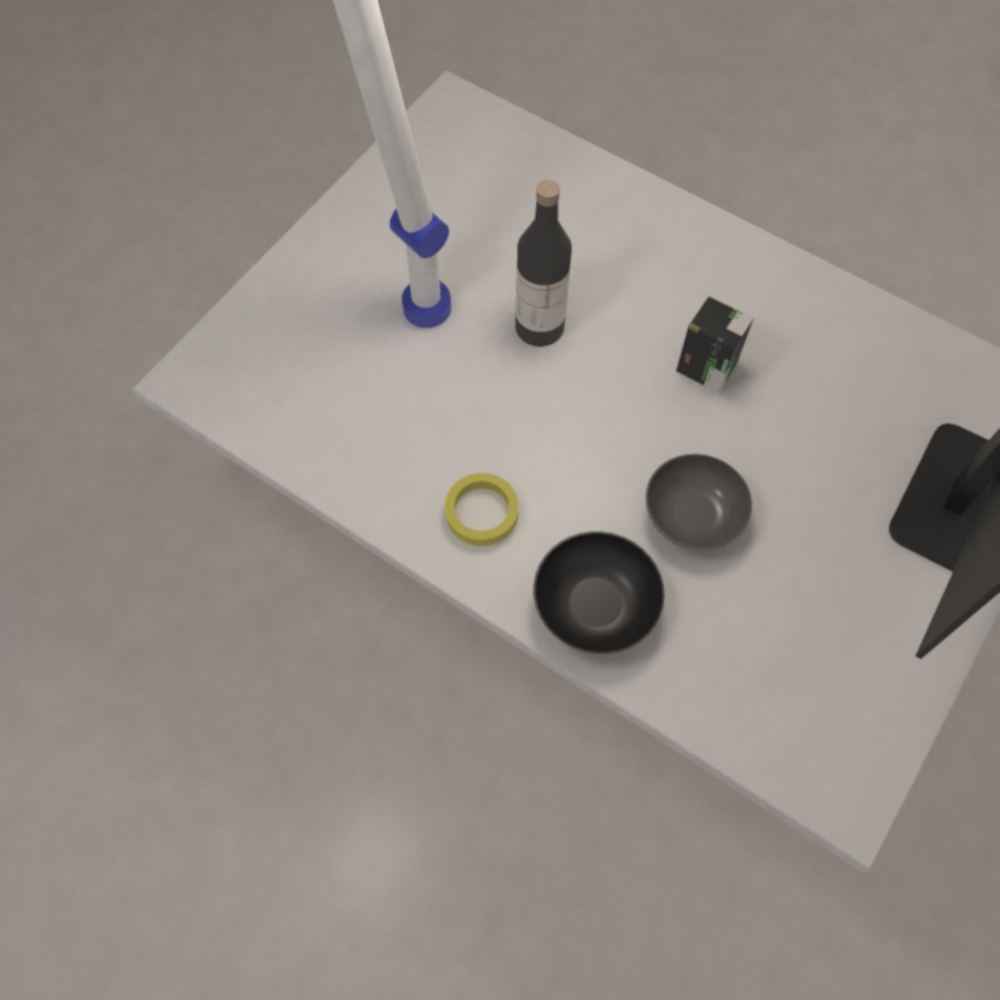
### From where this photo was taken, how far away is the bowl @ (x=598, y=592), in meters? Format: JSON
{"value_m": 1.43}

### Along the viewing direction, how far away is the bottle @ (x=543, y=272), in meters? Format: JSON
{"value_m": 1.45}

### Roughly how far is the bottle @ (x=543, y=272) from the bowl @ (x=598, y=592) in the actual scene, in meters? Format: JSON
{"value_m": 0.44}

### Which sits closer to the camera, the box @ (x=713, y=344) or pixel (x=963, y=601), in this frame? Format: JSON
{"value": "pixel (x=963, y=601)"}

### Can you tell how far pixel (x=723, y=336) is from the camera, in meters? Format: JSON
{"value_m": 1.48}

